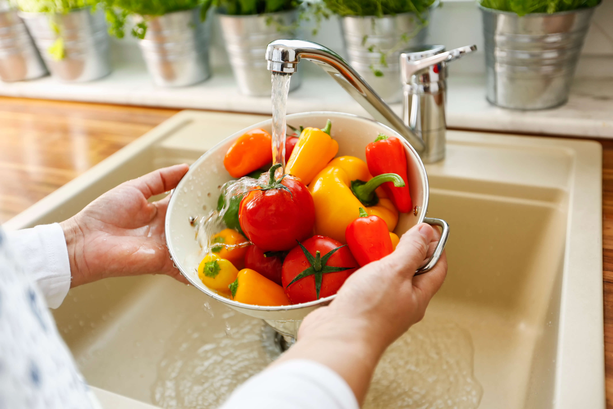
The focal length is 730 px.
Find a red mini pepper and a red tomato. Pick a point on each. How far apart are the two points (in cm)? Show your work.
Red mini pepper: pixel (391, 163), depth ≈ 68.0 cm
Red tomato: pixel (278, 213), depth ≈ 63.5 cm
Difference in the image plane ≈ 11.4 cm
Depth difference = 68.0 - 63.5 = 4.5 cm
Distance = sqrt(difference in the image plane^2 + depth difference^2) = sqrt(11.4^2 + 4.5^2) = 12.3 cm
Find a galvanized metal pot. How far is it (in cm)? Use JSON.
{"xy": [532, 56], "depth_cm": 83.5}
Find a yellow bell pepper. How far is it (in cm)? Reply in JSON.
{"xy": [345, 198], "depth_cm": 67.7}
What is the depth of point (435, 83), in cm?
78.6
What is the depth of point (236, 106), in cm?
104.7
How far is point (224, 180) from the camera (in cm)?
75.8
